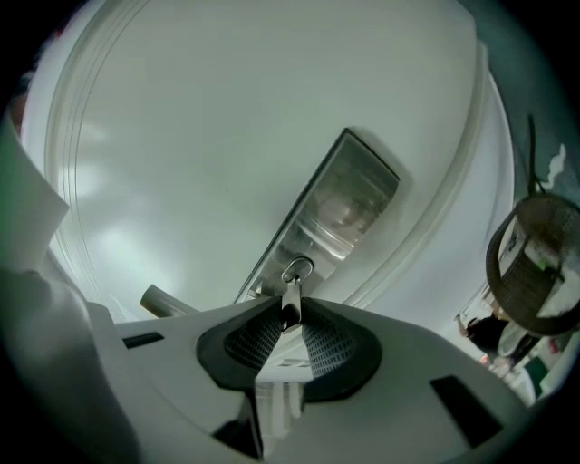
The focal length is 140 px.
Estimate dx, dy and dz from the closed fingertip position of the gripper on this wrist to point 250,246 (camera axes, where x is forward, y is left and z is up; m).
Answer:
(0.008, 0.029, 0.040)

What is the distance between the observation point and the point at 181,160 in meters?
0.08

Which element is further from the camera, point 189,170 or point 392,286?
point 392,286

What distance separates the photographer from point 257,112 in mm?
72

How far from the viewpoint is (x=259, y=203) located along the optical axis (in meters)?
0.10

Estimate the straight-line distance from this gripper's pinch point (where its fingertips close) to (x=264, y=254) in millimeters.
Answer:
39

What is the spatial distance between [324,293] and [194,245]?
0.465 ft

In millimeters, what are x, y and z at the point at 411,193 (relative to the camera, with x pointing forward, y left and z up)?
(92, -103, 33)

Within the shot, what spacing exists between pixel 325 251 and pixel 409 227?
3.33 inches

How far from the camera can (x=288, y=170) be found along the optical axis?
8.9 cm

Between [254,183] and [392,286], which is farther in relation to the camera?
[392,286]

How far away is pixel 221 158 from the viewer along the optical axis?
0.277 feet

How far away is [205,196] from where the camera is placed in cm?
9.6

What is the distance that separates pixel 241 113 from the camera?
72mm

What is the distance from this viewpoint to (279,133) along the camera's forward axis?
0.258 feet

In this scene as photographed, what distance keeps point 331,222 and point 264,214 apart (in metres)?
0.05

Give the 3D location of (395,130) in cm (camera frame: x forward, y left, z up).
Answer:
(7.3, -7.8, 7.7)

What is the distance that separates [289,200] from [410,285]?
358 mm

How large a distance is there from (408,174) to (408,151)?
0.02 m

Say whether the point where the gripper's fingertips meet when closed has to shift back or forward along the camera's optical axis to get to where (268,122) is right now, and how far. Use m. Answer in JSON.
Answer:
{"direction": "back", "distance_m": 0.031}

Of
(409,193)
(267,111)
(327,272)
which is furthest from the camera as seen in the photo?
(327,272)

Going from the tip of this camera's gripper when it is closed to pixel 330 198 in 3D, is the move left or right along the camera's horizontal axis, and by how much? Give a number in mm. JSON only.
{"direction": "right", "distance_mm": 34}

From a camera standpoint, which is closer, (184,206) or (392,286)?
(184,206)

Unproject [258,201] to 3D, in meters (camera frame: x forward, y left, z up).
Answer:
(0.098, 0.025, 0.022)

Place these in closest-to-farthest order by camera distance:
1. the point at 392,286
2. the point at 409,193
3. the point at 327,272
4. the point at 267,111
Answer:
the point at 267,111 → the point at 409,193 → the point at 327,272 → the point at 392,286

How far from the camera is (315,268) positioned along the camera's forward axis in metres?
0.13

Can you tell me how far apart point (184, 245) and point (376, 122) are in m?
0.20
